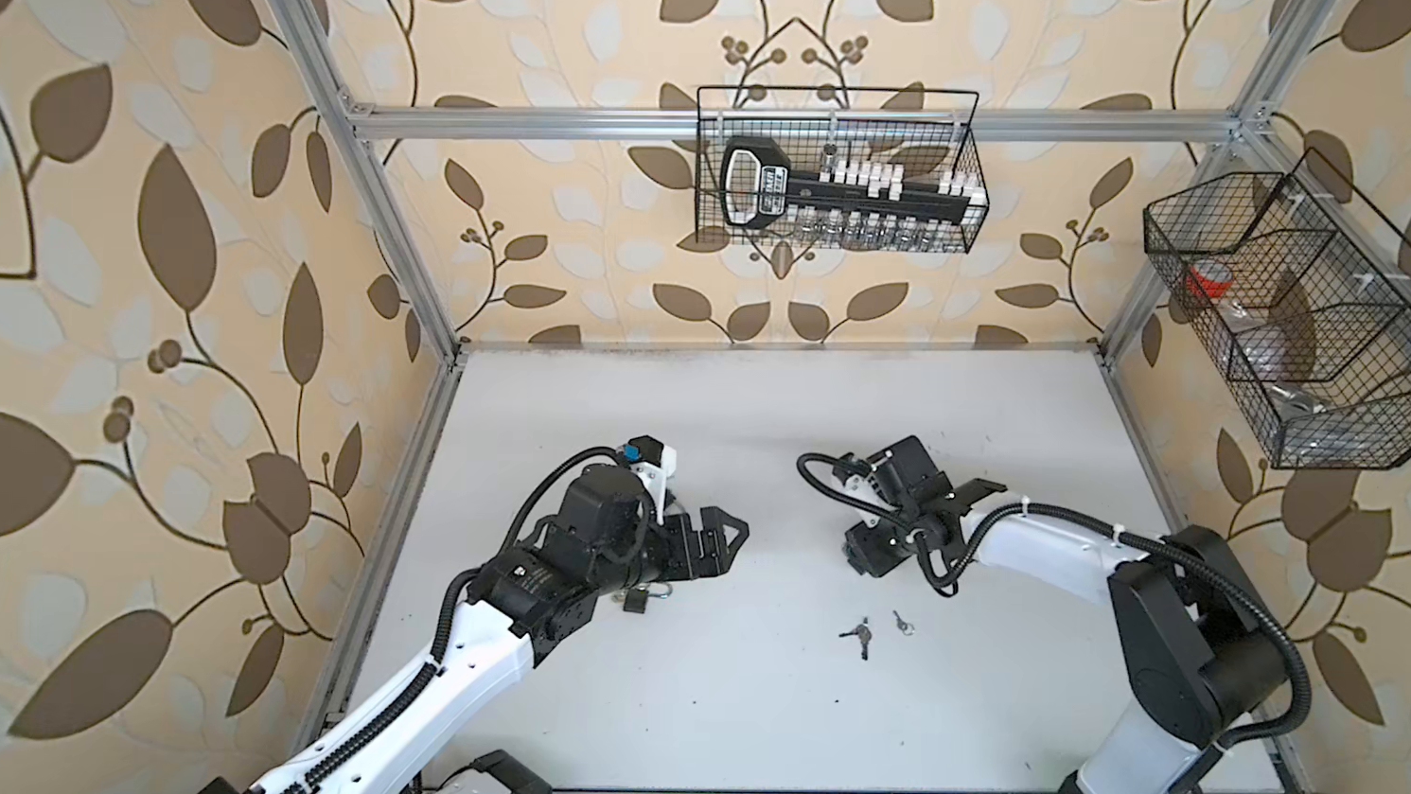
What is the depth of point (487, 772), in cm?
65.6
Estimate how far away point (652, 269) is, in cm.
114.3
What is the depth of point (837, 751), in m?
0.840
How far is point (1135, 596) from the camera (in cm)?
47.6
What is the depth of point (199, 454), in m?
0.712
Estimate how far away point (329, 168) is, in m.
0.942
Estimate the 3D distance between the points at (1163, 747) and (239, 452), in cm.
93.8
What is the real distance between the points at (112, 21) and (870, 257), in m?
0.936
